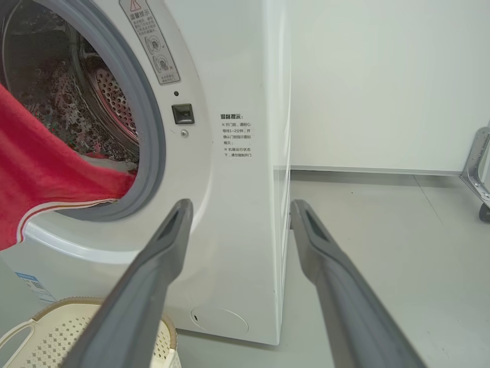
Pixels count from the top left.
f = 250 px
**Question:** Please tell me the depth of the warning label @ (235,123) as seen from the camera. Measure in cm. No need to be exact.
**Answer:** 23 cm.

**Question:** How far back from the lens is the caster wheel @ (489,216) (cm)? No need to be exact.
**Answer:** 65 cm.

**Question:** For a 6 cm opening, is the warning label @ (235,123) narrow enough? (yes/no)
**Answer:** Yes.

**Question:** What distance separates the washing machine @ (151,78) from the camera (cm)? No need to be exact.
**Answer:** 24 cm.

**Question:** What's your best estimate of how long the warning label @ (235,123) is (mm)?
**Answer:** 43 mm.

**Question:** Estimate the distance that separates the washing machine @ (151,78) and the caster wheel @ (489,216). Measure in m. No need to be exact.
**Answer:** 0.89 m.

